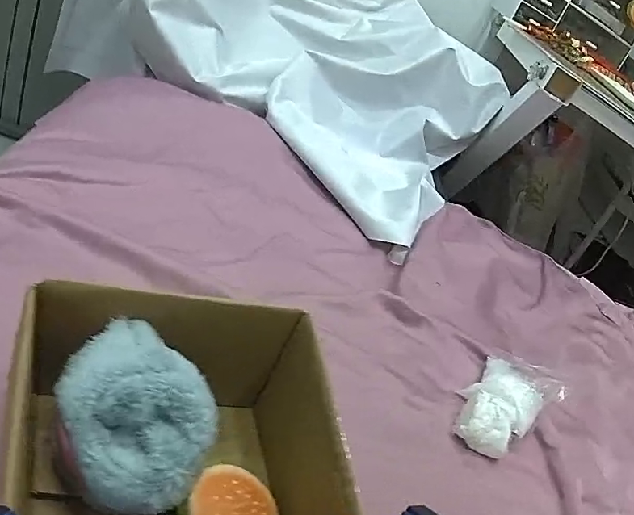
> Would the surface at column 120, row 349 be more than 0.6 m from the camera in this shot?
no
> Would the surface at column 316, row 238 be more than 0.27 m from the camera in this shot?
yes
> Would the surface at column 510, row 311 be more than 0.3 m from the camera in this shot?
yes
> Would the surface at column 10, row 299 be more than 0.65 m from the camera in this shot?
no
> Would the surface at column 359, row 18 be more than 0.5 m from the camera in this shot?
yes
